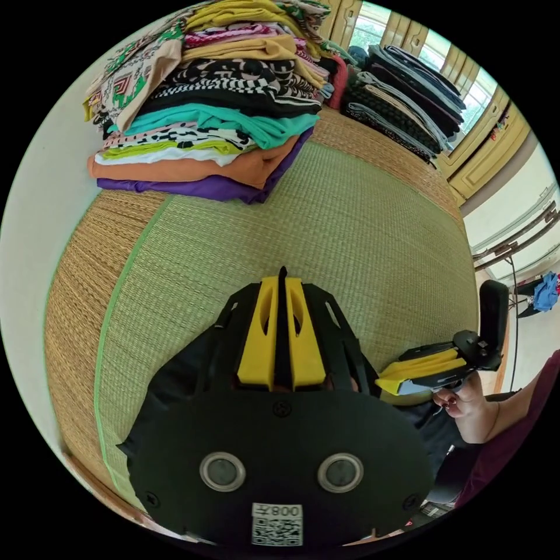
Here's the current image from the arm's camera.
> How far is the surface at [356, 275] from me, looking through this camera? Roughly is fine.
11 in
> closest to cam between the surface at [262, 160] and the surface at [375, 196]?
the surface at [262, 160]
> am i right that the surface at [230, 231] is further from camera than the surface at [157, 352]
yes
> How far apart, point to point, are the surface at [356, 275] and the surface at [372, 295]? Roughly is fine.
2 in
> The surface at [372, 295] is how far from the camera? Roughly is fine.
11 in
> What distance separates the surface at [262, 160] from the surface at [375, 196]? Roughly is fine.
12 in
